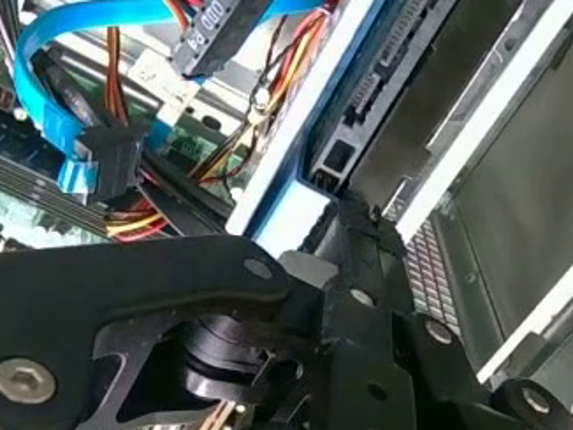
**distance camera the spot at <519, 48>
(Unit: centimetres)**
About 16.2 centimetres.

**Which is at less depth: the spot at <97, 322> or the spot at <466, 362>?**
The spot at <97, 322> sits closer.

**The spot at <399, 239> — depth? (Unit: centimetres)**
Maybe 15.6 centimetres.

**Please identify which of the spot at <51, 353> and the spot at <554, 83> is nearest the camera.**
That's the spot at <51, 353>.

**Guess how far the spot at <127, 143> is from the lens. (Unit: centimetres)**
14.6 centimetres or so.

